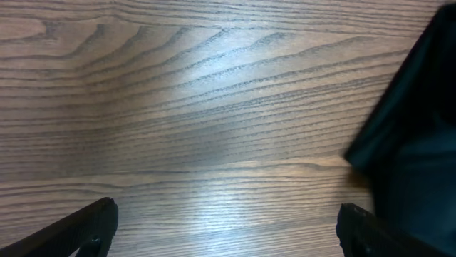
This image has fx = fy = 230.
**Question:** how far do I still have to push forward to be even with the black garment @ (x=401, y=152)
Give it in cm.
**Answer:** 14.5

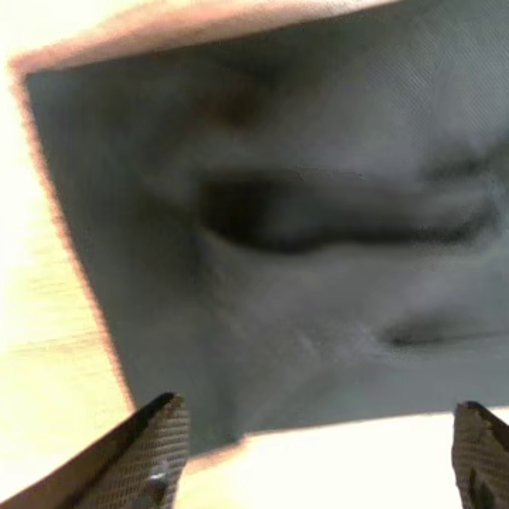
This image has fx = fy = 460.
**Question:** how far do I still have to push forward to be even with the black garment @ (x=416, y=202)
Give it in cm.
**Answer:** 10.5

